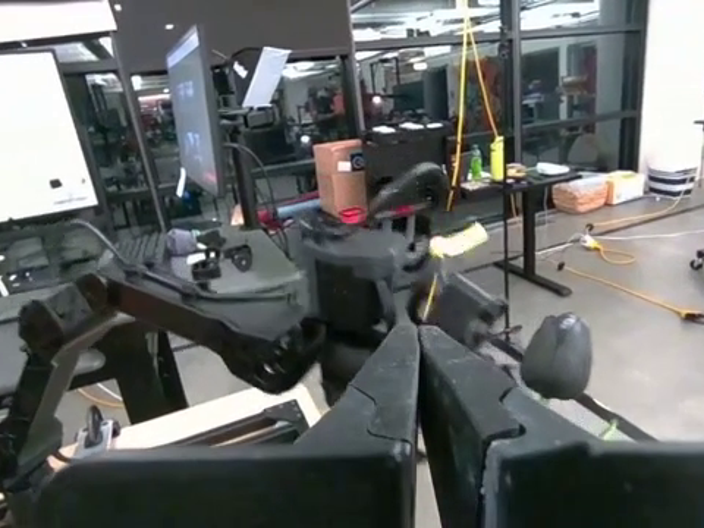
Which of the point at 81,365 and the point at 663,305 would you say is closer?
the point at 81,365

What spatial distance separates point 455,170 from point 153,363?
5.806 feet

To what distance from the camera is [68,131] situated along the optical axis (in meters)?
2.739

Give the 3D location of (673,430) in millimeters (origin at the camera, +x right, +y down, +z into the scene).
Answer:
(1242, 643, 1749)

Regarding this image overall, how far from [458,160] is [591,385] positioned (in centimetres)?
122.8

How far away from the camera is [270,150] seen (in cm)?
368.2

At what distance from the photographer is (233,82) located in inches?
116.22

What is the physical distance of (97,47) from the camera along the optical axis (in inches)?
121.04

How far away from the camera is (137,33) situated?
3.047 m

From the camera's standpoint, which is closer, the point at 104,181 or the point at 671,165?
the point at 104,181

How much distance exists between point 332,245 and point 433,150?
6.882ft

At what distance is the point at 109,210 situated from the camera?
118.27 inches

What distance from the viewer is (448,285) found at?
333 millimetres

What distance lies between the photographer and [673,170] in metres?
4.416

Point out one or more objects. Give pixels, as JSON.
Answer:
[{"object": "bloom", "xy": [556, 352]}]

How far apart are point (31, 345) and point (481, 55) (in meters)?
4.288

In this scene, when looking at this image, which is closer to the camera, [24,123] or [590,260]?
[24,123]

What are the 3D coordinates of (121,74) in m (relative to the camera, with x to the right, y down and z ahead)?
(-1.460, -1.205, 3.077)
